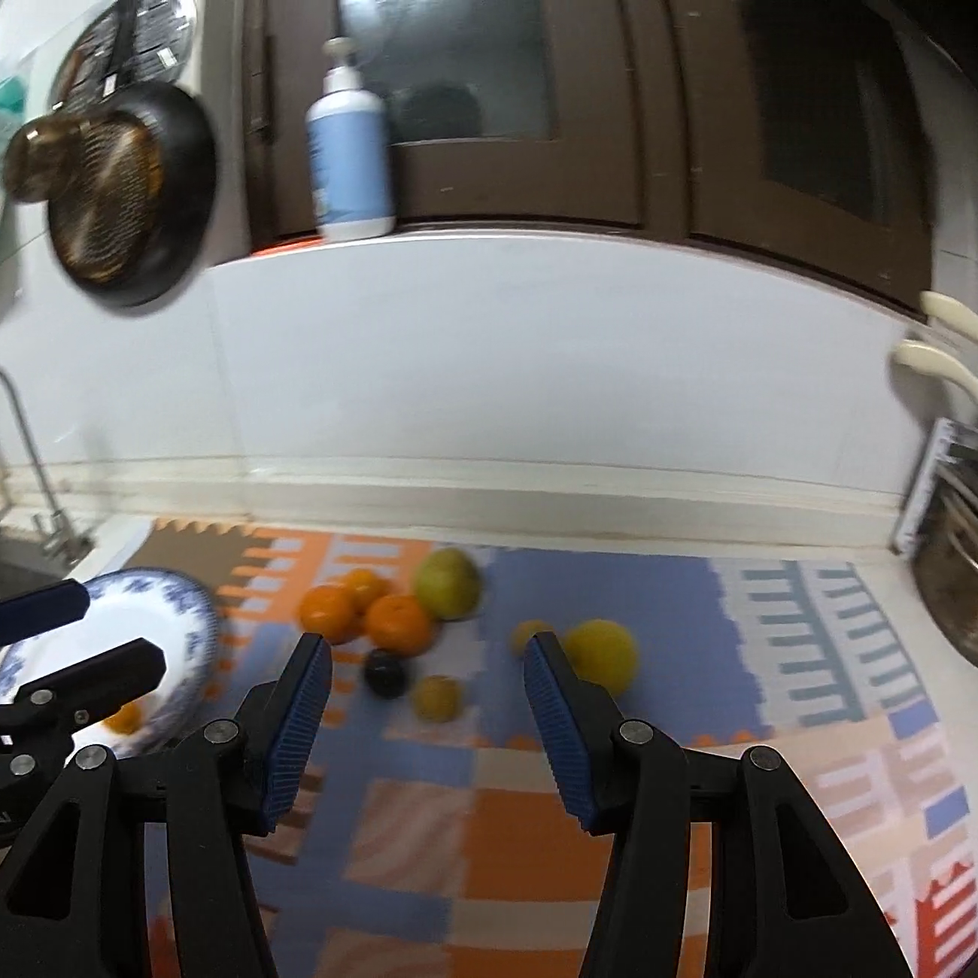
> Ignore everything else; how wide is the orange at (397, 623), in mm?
37
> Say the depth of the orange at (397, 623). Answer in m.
0.278
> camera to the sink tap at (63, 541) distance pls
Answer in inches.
15.7
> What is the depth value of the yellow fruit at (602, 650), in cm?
23.4
